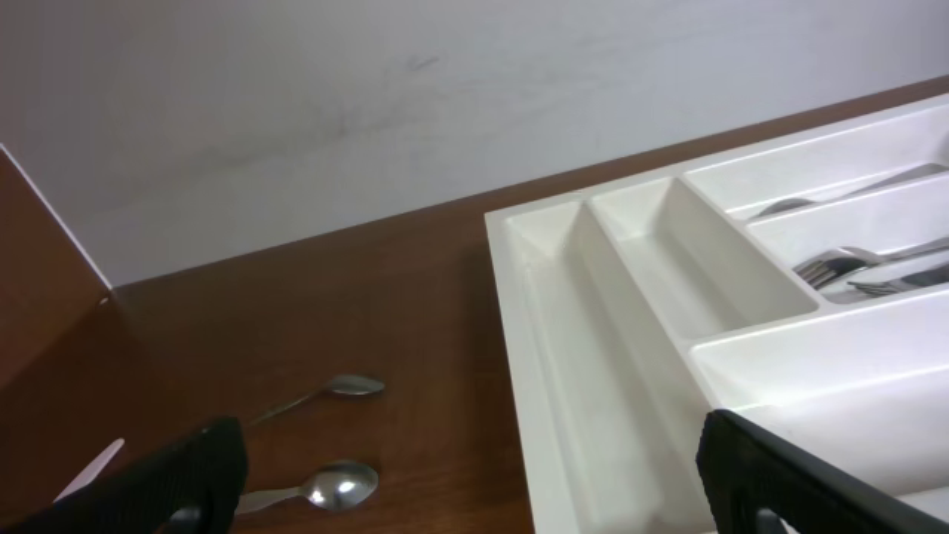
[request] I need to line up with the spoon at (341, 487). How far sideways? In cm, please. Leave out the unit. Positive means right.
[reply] -7.9
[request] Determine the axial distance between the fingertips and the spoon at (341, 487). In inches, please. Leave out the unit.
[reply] 5.0
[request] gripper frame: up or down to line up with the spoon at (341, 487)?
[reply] down
